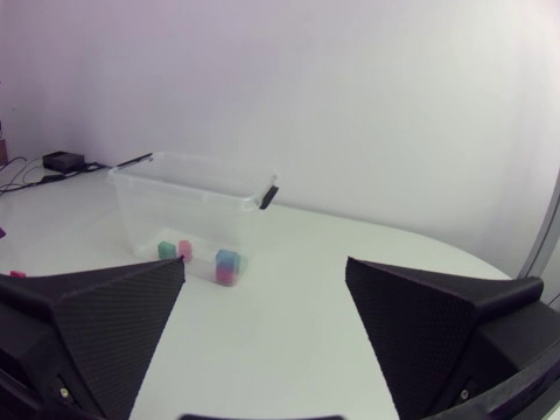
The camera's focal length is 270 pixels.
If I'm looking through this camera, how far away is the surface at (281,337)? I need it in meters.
0.362
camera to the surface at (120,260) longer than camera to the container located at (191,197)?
Yes.
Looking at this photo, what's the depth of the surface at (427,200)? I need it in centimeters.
70.9
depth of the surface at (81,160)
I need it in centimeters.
89.9
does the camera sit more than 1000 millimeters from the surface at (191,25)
No.
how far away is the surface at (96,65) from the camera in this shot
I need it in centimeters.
76.5
